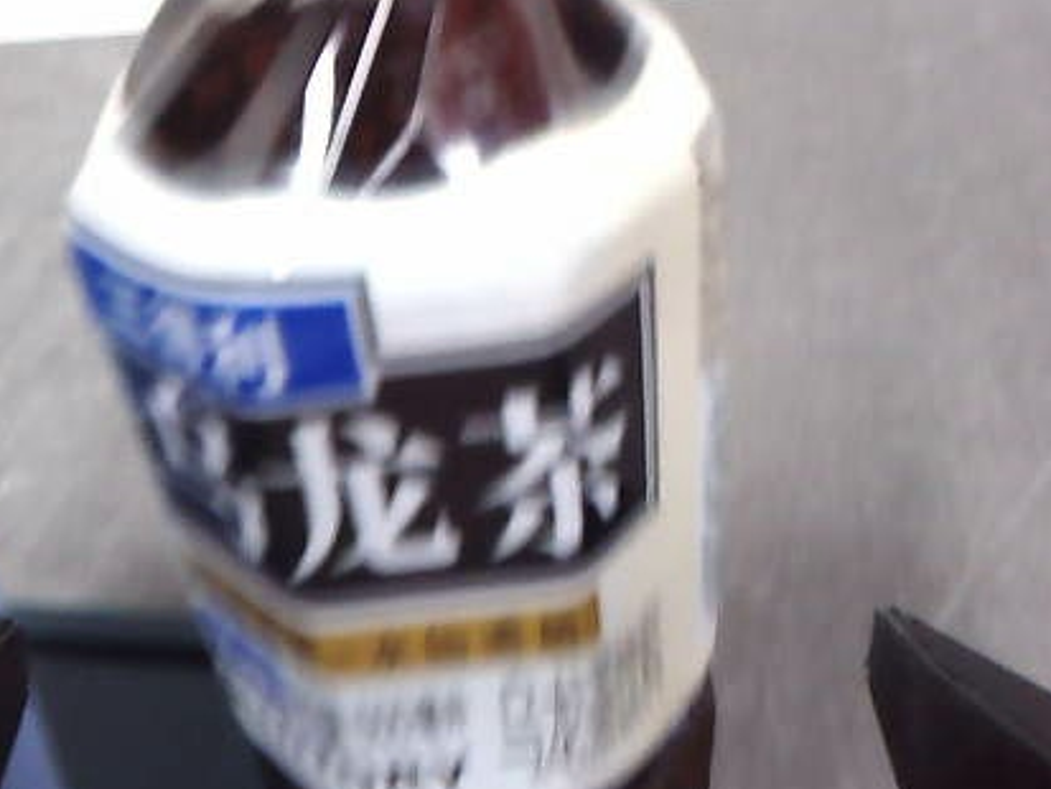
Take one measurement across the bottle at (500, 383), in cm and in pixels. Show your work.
Real span ≈ 6.3 cm
Edges: (125, 383), (706, 383)
Span in the image = 706 − 125 = 581 px
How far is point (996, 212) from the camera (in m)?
0.39
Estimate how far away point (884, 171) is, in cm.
41.9
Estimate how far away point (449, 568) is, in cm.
11.5
